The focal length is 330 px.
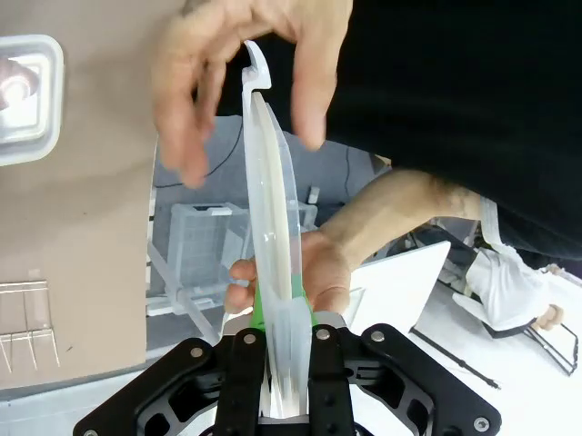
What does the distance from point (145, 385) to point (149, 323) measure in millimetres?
1749

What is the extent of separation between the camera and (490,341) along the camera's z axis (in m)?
2.32

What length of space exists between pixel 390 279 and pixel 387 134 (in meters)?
0.80

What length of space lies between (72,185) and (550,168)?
540mm

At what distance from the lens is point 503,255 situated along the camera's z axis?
223.6cm

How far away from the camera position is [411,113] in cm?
34.1

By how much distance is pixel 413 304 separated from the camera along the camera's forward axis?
1403mm

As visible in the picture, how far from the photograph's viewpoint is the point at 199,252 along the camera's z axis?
1586 millimetres

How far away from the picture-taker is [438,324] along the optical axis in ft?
8.23

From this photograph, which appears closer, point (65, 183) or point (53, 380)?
point (65, 183)

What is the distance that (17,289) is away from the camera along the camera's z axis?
33.8 centimetres

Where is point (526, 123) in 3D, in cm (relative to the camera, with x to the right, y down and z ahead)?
(22.2, -9.6, 24.7)

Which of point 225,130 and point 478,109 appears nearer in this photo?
point 478,109

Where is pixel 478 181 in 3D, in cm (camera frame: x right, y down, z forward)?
(20.9, -4.8, 32.5)

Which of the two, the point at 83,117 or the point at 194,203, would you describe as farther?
the point at 194,203

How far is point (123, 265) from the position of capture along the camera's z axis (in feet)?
1.46

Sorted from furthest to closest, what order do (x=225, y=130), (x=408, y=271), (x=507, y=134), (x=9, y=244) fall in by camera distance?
(x=225, y=130) > (x=408, y=271) > (x=9, y=244) > (x=507, y=134)

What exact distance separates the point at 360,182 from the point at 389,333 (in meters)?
2.24

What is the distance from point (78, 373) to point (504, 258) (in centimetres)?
270.6

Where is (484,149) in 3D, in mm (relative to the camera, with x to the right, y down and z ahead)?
(200, -78, 297)

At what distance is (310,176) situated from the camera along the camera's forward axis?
1935 mm

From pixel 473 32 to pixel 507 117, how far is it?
89mm

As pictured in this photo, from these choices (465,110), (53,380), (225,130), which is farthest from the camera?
(225,130)
